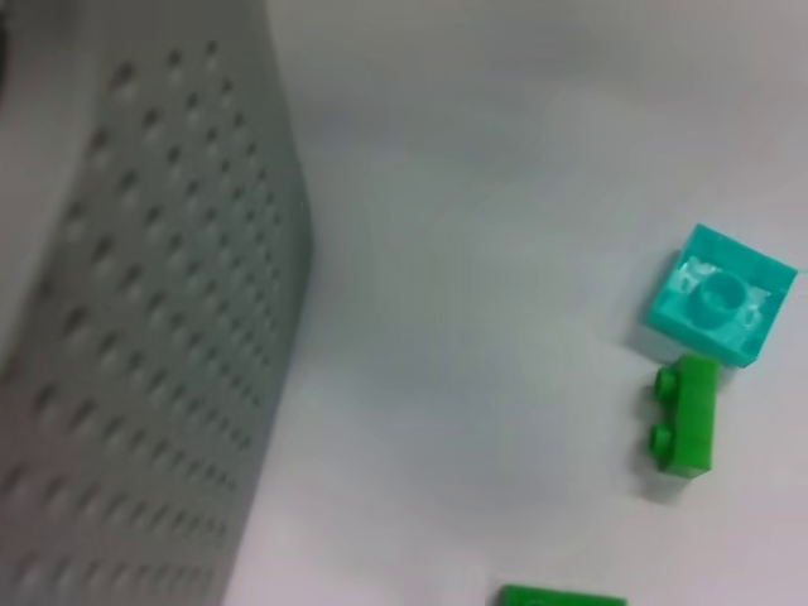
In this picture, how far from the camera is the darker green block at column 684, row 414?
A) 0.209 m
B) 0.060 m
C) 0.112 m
A) 0.209 m
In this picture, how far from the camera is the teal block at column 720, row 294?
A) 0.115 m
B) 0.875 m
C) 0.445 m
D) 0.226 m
D) 0.226 m
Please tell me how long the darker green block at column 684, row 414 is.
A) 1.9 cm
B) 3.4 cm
B) 3.4 cm
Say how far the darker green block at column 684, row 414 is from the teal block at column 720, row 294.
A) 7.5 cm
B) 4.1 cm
B) 4.1 cm
